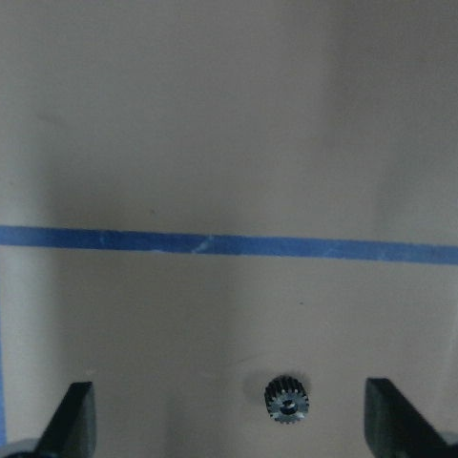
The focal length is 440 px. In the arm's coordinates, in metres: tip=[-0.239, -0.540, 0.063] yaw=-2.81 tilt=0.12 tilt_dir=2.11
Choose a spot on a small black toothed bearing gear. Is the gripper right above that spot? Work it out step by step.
Small black toothed bearing gear: at (286, 398)
Spot straight below the gripper: (214, 316)
Error right in the image: about 0.036 m
Error up in the image: about -0.043 m
Image right, in the arm's axes = (cos(yaw), sin(yaw)) = (cos(-2.81), sin(-2.81)) = (-0.946, -0.326)
Image up, in the arm's axes = (-sin(yaw), cos(yaw)) = (0.326, -0.946)
Move = error right * image right + error up * image up = 0.036 * (-0.946, -0.326) + (-0.043) * (0.326, -0.946) = (-0.048, 0.029) m
Goal = tip + move = (-0.239, -0.540) + (-0.048, 0.029) = (-0.287, -0.511) m
Distance to move = sqrt((-0.048)^2 + 0.029^2) = 0.056 m
Lined up (within 0.02 m)? 0.056 >= 0.02, so no
